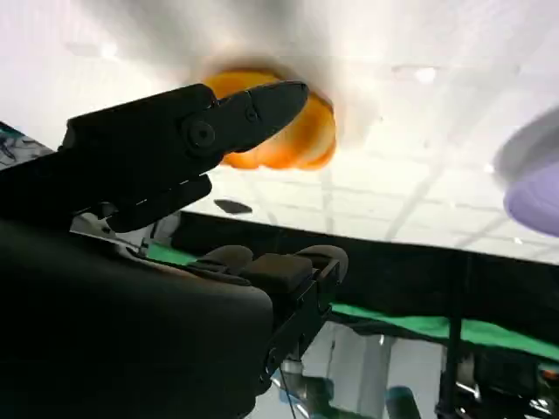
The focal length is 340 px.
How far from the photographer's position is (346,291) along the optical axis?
83.3 cm

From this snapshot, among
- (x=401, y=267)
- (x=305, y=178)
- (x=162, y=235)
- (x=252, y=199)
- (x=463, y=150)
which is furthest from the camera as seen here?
(x=162, y=235)

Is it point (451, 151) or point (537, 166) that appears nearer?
point (537, 166)

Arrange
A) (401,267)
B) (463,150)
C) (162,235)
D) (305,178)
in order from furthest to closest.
(162,235)
(401,267)
(305,178)
(463,150)

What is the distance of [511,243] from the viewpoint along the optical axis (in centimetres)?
40.8

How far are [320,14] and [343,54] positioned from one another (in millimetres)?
26

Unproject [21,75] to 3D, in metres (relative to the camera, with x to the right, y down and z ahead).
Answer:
(-0.202, -0.108, 0.265)

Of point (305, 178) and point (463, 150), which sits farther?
point (305, 178)

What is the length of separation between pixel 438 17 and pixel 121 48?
174 mm

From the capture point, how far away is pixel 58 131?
372 millimetres

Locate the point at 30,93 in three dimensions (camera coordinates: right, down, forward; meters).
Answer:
(-0.216, -0.103, 0.294)

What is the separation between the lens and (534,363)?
3.872ft

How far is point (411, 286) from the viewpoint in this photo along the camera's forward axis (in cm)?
80.8

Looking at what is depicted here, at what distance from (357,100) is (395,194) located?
15.8 centimetres

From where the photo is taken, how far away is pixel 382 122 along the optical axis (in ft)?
0.73

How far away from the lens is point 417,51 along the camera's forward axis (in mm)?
159

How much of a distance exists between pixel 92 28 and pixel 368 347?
1462mm

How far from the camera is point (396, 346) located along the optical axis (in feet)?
4.85

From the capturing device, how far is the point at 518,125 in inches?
7.65

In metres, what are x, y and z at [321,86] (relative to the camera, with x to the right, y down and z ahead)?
(0.025, -0.074, 0.201)

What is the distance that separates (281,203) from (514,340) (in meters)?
0.70

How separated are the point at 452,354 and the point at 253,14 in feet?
2.64

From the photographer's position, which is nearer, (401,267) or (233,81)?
(233,81)
